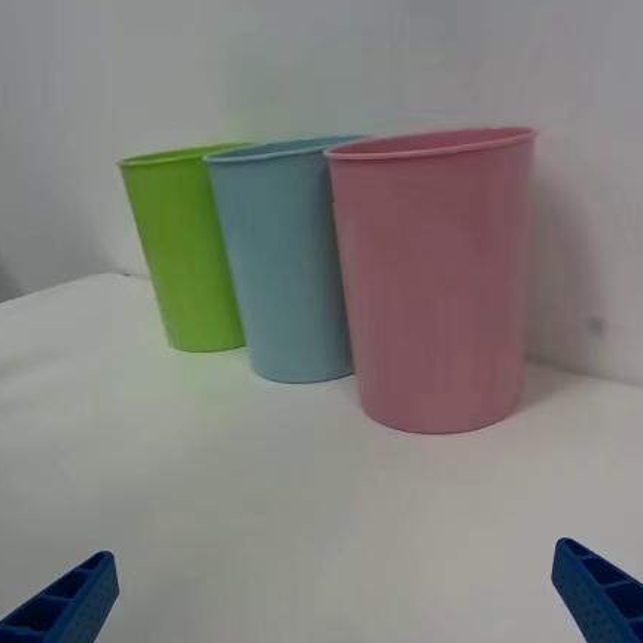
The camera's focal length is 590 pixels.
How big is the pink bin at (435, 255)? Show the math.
Physical size ≈ 26.5 cm
Edges: (429, 134), (462, 430)
Apparent size = sqrt((462 - 429)^2 + (430 - 134)^2) = 298 px
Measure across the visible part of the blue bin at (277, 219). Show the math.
Physical size ≈ 25.7 cm
Edges: (279, 142), (279, 380)
Apparent size = 380 - 142 = 238 px
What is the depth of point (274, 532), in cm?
40.2
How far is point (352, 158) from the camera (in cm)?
41.2
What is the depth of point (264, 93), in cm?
69.0
